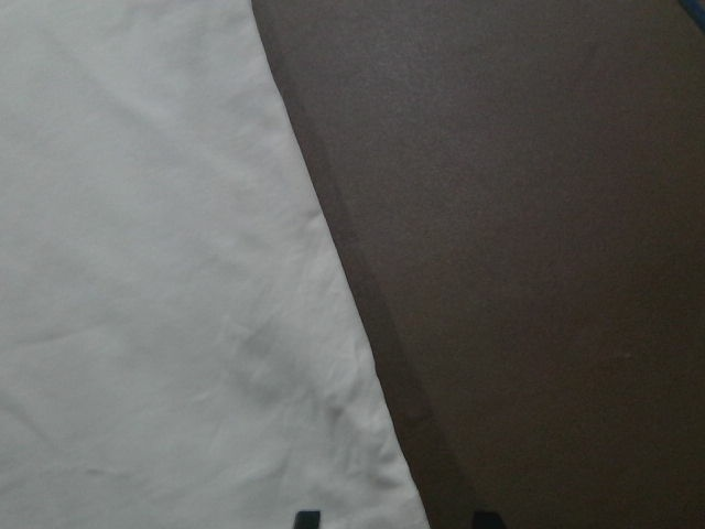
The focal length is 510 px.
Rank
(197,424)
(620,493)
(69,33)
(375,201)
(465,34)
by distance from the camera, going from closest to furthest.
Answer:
(620,493) → (197,424) → (375,201) → (465,34) → (69,33)

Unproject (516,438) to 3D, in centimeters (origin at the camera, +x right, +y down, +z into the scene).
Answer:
(5.3, 5.7, 16.5)

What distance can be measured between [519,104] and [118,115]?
0.172 meters

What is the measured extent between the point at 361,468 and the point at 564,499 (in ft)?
0.208

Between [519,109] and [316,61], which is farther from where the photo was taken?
[316,61]

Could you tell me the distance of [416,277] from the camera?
0.187 metres

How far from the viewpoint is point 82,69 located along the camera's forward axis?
0.237m

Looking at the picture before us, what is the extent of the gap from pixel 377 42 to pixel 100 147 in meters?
0.129

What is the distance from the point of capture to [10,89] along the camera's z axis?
0.783 ft

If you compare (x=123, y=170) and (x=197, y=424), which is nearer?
(x=197, y=424)

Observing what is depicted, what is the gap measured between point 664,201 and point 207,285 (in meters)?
0.172

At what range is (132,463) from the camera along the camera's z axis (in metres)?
0.176

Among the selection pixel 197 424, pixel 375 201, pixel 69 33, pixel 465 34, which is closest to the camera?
pixel 197 424

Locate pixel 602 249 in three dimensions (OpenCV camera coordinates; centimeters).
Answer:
(8.9, -0.5, 18.2)

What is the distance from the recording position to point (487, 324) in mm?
178

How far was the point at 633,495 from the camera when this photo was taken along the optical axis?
0.156 meters

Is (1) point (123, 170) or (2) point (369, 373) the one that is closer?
(2) point (369, 373)

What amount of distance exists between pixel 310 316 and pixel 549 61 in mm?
144

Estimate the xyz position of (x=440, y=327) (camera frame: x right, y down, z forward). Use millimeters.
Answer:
(30, 23, 180)

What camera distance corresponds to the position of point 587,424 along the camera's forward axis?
0.164 metres

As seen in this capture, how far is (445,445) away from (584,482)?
43 mm

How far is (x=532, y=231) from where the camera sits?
0.614 ft

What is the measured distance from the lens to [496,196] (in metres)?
0.194
